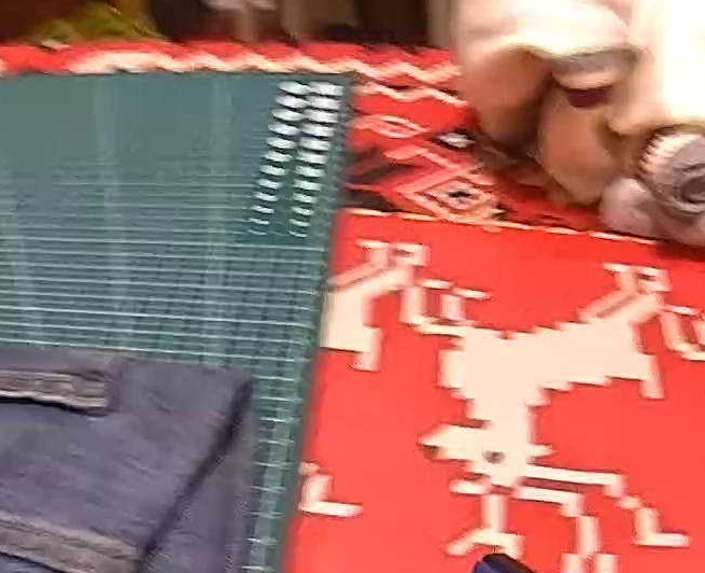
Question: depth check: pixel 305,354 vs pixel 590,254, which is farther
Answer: Pixel 590,254

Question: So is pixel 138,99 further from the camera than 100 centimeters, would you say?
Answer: No

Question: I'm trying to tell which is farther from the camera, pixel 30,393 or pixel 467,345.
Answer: Pixel 467,345

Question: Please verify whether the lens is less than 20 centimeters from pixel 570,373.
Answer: No

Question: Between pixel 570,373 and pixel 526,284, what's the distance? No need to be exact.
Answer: Around 5 centimeters

